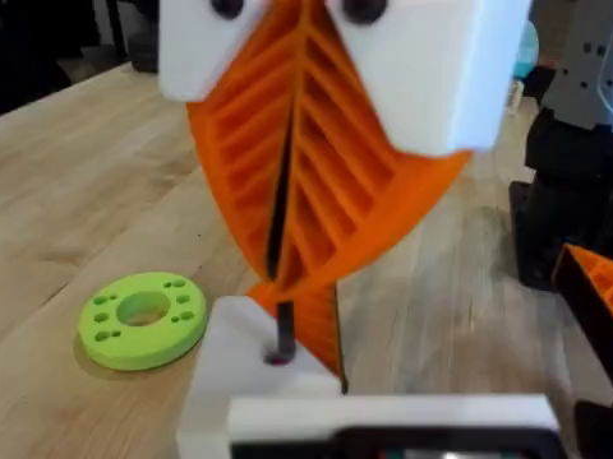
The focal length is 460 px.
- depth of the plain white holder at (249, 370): 4.3 in
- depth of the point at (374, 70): 4.2 in
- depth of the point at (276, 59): 5.2 in
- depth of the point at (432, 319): 15.0 in
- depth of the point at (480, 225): 19.8 in
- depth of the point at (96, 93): 30.5 in
